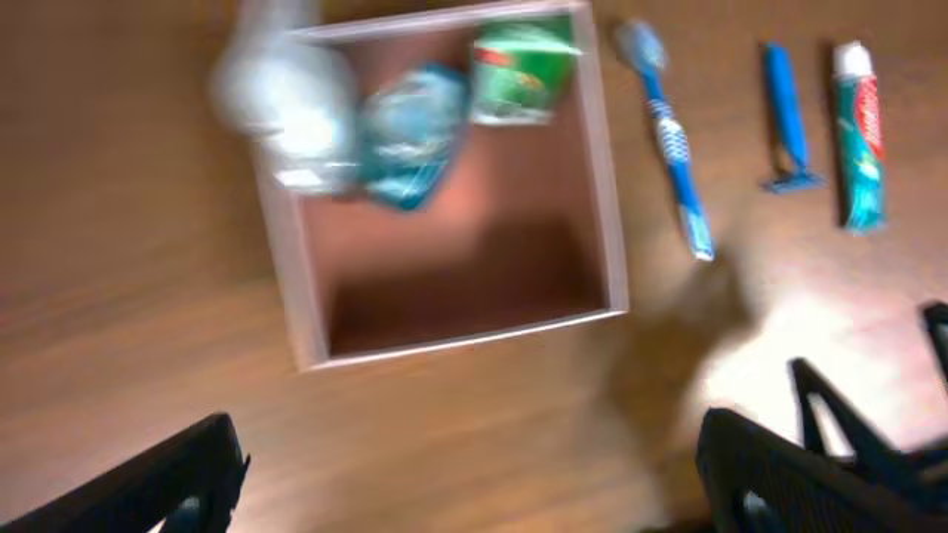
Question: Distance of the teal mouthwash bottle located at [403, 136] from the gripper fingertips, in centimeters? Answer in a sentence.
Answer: Measured at the fingertips, my distance to the teal mouthwash bottle located at [403, 136] is 13.6 centimeters.

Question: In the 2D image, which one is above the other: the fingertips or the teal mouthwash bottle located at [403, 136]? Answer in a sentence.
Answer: In the 2D image, the teal mouthwash bottle located at [403, 136] is above the fingertips.

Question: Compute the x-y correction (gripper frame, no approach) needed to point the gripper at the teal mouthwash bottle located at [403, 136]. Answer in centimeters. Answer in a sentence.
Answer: The in-plane displacement from the gripper axis to the teal mouthwash bottle located at [403, 136] amounts to 2.9 centimeters to the left and 3.4 centimeters up.

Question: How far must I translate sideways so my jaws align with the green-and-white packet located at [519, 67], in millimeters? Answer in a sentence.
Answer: Taken left-right from the claw, the green-and-white packet located at [519, 67] is located 26 millimeters to the right.

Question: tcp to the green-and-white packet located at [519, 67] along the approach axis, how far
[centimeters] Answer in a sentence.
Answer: Along the tool axis, the green-and-white packet located at [519, 67] sits beyond the tool tip by 24.6 centimeters.

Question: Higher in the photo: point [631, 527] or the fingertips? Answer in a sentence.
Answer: The fingertips are higher in the photo.

